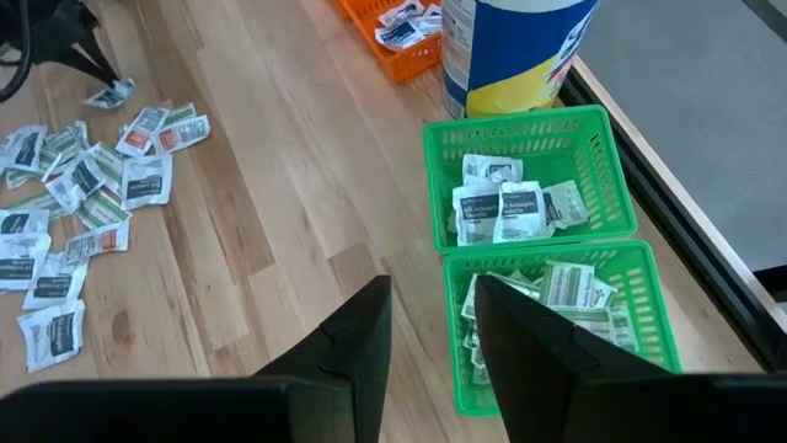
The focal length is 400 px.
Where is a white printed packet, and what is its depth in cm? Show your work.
Location: (51, 325)
Edges: (26, 343), (82, 328)
Apparent size = √((82 - 26)² + (343 - 328)²) = 58 px
Real size ≈ 5.3 cm
Distance from the camera = focal length · real size / apparent size = 400 · 5.3 / 58 = 36.6 cm
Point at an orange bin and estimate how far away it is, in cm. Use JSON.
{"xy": [406, 63], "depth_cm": 39.0}
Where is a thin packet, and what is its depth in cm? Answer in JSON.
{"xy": [26, 246], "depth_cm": 38.8}
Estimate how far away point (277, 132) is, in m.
0.41
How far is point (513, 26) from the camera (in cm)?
24.5
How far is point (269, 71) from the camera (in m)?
0.44
